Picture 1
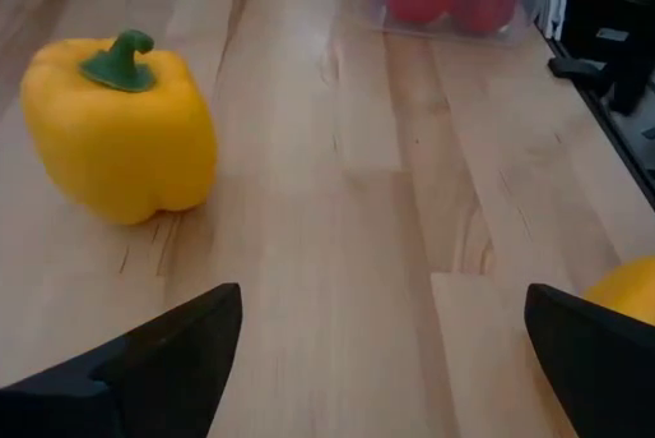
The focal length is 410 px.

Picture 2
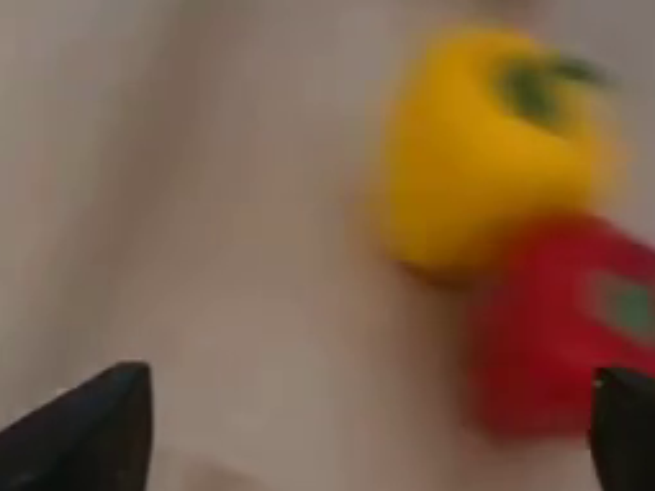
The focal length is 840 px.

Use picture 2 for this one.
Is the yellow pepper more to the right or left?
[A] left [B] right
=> [B]
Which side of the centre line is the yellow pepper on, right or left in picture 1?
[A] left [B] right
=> [A]
